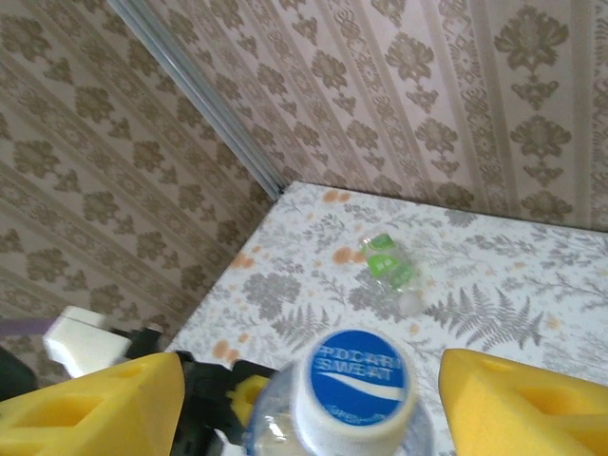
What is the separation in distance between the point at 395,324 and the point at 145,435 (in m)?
0.55

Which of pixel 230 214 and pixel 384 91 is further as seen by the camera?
pixel 230 214

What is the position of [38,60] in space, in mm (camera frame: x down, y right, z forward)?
(-283, -453, 619)

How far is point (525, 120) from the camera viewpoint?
460mm

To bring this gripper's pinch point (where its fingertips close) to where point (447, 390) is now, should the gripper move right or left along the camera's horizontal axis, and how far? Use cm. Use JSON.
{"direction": "right", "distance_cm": 3.3}

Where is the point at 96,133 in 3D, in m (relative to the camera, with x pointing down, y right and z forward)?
(-0.179, -0.401, 0.700)

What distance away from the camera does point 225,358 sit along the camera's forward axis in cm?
71.6

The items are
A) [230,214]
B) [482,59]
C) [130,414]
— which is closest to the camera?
[130,414]

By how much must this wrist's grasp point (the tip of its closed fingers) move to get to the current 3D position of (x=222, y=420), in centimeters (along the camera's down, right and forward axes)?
(7.1, -4.8, 11.0)

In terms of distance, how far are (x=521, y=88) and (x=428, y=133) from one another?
15.4 cm

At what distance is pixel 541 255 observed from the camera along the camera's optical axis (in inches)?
21.18

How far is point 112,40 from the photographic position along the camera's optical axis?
0.69 meters

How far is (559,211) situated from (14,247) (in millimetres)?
898

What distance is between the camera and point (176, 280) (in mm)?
871

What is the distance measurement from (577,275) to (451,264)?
16.7cm

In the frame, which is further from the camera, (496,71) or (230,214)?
(230,214)

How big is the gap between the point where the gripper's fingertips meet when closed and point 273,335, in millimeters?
625

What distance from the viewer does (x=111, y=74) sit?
27.48 inches

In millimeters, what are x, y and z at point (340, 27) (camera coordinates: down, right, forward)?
(-272, 46, 499)

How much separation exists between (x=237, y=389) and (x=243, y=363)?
0.01 metres

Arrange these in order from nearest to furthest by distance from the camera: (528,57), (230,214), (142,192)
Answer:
(528,57)
(142,192)
(230,214)

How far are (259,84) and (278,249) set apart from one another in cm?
34.8

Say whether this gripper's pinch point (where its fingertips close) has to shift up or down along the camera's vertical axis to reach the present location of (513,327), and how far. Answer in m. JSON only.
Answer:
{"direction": "down", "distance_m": 0.099}

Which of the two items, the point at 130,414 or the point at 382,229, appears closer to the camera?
the point at 130,414

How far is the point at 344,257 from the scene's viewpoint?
2.368ft

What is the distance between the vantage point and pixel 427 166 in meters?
0.63

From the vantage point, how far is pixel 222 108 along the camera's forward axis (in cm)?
84.0
